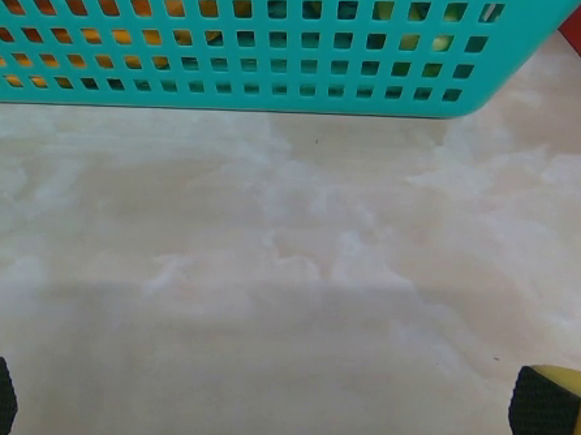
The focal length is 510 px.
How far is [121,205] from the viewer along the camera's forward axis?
186mm

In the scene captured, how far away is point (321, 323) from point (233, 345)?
0.028m

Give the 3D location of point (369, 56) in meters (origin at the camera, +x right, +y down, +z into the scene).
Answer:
(0.026, -0.054, 0.173)

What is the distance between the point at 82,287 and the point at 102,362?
28 mm

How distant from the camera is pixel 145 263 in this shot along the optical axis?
172 millimetres

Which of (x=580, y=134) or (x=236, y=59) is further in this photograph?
(x=580, y=134)

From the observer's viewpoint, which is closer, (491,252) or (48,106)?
(491,252)

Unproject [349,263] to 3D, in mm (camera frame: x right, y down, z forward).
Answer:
(20, 15, 173)

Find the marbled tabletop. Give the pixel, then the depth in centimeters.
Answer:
[266, 275], 17.0 centimeters

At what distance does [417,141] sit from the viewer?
206 mm

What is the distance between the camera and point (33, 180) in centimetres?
19.2

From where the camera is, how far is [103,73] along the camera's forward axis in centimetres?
18.9

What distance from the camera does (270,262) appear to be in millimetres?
173

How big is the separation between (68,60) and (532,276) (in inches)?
7.03

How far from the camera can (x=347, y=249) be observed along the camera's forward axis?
17.7cm

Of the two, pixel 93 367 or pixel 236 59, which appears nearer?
pixel 93 367

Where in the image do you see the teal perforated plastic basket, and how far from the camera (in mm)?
[240,14], 158 mm

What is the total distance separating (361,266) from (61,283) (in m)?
0.100

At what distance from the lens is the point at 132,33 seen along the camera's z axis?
0.547 feet
